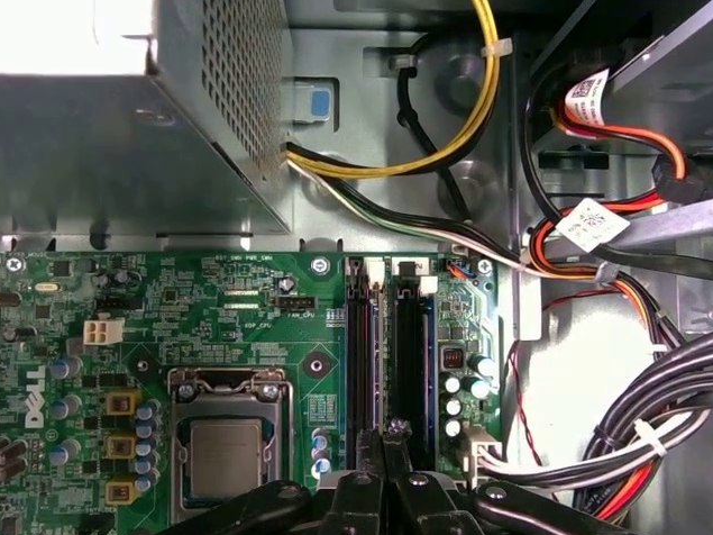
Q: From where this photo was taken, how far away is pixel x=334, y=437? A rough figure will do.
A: 19 cm
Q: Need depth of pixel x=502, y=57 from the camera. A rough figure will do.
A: 21 cm
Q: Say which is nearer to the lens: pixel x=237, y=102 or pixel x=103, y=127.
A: Pixel x=103, y=127
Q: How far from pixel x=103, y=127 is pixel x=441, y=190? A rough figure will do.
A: 16 cm
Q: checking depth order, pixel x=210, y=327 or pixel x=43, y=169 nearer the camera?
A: Pixel x=43, y=169
